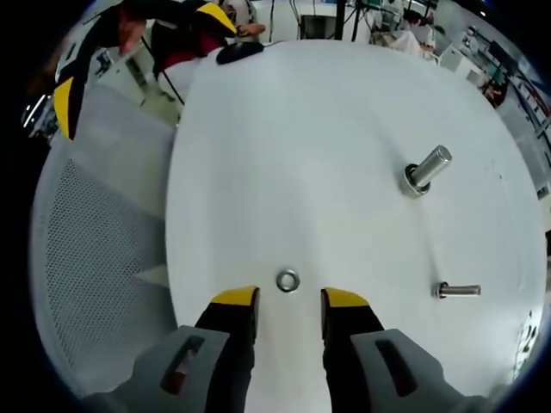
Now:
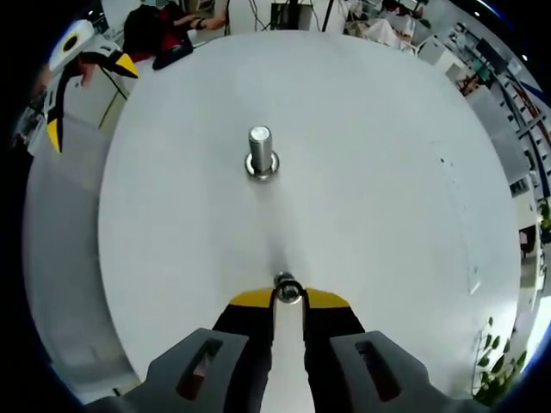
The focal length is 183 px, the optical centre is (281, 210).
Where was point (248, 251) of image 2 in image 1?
[410, 270]
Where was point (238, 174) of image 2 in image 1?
[388, 186]
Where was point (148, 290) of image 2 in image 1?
[274, 339]
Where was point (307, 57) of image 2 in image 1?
[387, 71]
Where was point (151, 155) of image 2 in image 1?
[257, 152]
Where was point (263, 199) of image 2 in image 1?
[415, 214]
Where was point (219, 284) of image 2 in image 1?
[384, 311]
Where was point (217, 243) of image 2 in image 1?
[381, 266]
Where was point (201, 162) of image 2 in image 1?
[342, 168]
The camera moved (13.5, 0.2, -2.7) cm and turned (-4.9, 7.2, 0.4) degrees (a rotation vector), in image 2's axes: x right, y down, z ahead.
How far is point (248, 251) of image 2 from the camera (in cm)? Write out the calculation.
In image 1: (410, 270)
Lens distortion: too large to triangulate
Depth by eye ~ 17.7 cm
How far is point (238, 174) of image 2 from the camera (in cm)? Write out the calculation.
In image 1: (388, 186)
Lens distortion: too large to triangulate
Depth by eye ~ 19.7 cm
